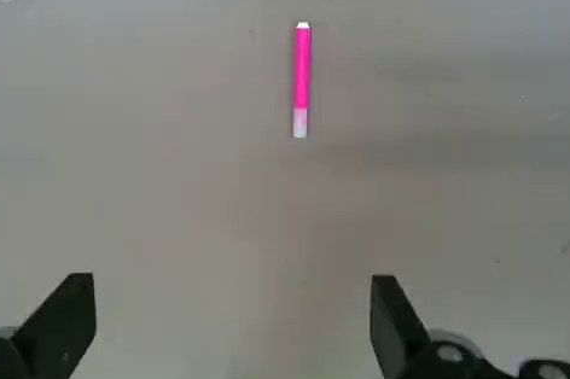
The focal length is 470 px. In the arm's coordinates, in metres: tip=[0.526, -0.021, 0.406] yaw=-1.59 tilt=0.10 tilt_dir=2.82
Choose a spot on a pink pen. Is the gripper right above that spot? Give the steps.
Pink pen: pixel (301, 77)
Spot straight below the gripper: (269, 97)
Offset right in the image ≈ 0.038 m
Offset up in the image ≈ 0.024 m
Image right, in the arm's axes = (cos(yaw), sin(yaw)) = (cos(-1.59), sin(-1.59)) = (-0.019, -1.000)
Image up, in the arm's axes = (-sin(yaw), cos(yaw)) = (1.000, -0.019)
Move = offset right × image right + offset up × image up = 0.038 × (-0.019, -1.000) + 0.024 × (1.000, -0.019) = (0.023, -0.038) m
Target = tip + move = (0.526, -0.021) + (0.023, -0.038) = (0.549, -0.059) m
Distance to move = √(0.023² + (-0.038)²) = 0.044 m
Lined up (within 0.02 m)? 0.044 ≥ 0.02, so no
